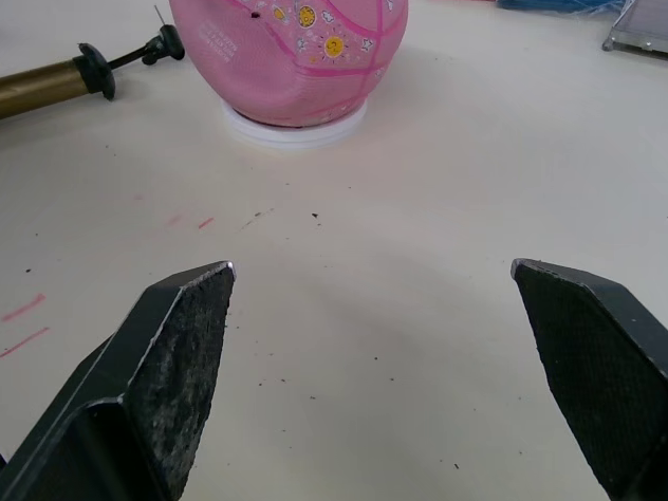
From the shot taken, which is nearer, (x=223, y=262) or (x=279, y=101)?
(x=223, y=262)

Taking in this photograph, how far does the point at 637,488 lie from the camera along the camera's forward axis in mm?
63

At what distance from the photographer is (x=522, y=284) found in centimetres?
9.8

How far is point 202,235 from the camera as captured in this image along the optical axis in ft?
0.79

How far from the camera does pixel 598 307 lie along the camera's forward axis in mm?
70

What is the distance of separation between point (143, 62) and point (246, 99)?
0.20 meters

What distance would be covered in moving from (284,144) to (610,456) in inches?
10.87

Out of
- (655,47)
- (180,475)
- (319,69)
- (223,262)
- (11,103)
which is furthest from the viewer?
(655,47)

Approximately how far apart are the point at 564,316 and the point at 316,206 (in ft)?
0.63

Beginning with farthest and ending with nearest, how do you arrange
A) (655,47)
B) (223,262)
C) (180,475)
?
(655,47), (223,262), (180,475)

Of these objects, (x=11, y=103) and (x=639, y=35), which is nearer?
(x=11, y=103)

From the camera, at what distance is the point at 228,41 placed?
26.7cm

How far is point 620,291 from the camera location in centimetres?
7.3

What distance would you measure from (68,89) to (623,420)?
1.340 ft

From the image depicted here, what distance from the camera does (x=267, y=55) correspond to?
0.841 ft

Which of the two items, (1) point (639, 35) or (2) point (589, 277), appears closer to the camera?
(2) point (589, 277)

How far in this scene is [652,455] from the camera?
60mm

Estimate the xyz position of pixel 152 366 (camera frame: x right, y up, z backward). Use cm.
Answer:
(-2.7, -1.7, -6.2)

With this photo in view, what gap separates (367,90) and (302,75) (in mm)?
51

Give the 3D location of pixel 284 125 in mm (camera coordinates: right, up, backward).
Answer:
(-34, 87, -287)

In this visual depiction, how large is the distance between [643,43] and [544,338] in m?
0.47

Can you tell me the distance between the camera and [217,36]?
0.27 m

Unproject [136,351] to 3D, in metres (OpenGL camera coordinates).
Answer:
(-0.029, -0.015, -0.061)
